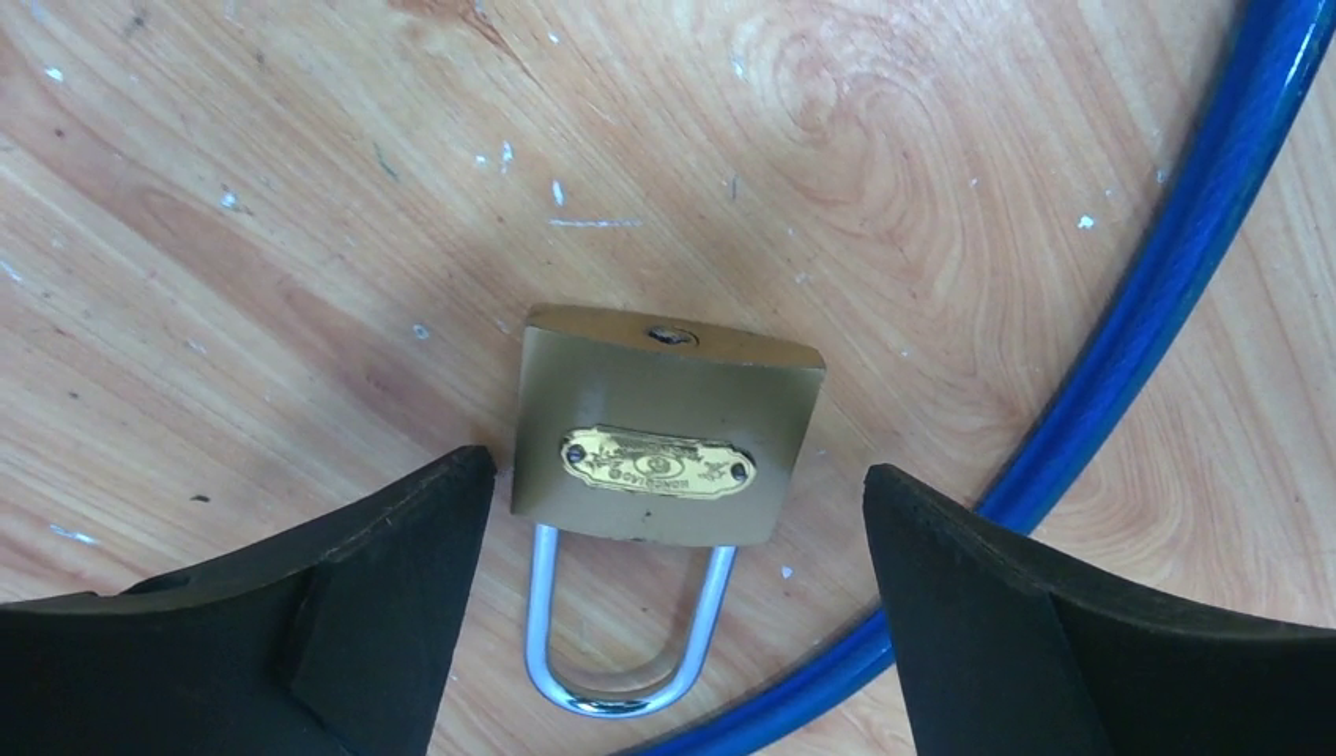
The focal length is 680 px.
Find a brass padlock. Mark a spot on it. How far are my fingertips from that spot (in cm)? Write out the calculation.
Where the fingertips would meet: pixel (676, 470), depth ~ 14.9 cm
Brass padlock: pixel (665, 400), depth ~ 12.7 cm
Ahead = object depth - fingertip depth = 12.7 - 14.9 = -2.2 cm
Right of the fingertips ~ -0.2 cm
Down from the fingertips ~ -1.6 cm
Total distance = sqrt(ahead**2 + right**2 + down**2) = sqrt((-2.2)**2 + (-0.2)**2 + (-1.6)**2) = 2.7 cm
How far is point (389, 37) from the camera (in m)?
0.109
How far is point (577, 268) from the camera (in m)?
0.130
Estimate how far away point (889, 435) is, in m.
0.152
